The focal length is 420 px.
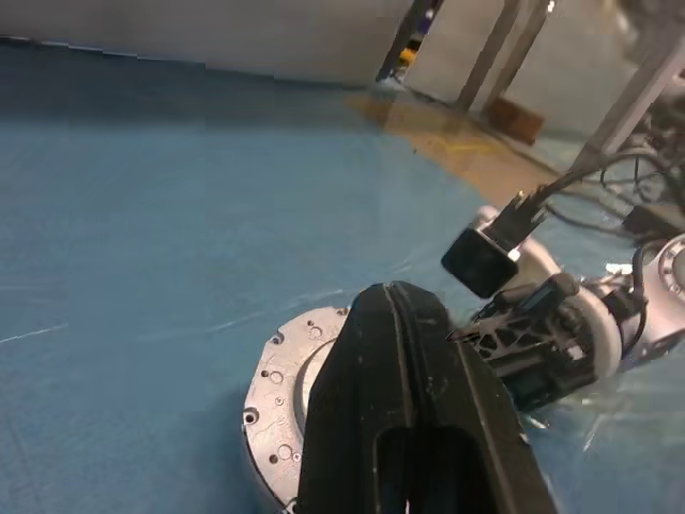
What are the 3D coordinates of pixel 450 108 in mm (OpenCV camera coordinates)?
(257, -368, 1019)

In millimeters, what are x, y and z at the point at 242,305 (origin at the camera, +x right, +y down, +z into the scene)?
(-62, 28, 255)

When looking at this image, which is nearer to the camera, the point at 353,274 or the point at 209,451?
the point at 209,451

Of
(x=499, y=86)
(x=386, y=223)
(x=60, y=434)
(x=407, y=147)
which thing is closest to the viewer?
(x=60, y=434)

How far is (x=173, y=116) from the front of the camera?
0.451 meters

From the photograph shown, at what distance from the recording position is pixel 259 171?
411 mm

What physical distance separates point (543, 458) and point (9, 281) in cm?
30.6

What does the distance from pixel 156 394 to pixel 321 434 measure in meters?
0.159

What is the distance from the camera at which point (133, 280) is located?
24.4cm

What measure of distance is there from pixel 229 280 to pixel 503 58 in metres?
0.969

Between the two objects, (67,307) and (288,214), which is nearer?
(67,307)

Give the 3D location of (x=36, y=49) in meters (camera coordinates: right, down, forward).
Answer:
(-0.352, -0.241, 0.474)

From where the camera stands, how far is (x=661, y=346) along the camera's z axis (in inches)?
9.63

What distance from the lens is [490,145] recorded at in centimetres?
84.5

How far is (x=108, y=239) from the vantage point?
26.4cm

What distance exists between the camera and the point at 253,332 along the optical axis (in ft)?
0.792

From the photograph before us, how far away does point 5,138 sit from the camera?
0.317m

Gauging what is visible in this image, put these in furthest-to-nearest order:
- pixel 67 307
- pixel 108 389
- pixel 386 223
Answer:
1. pixel 386 223
2. pixel 67 307
3. pixel 108 389

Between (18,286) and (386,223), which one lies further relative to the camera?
(386,223)

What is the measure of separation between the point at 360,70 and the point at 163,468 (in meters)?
0.865

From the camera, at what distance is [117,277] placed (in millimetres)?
241

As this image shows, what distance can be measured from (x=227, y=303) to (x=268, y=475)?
0.125 meters

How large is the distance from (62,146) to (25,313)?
0.188m
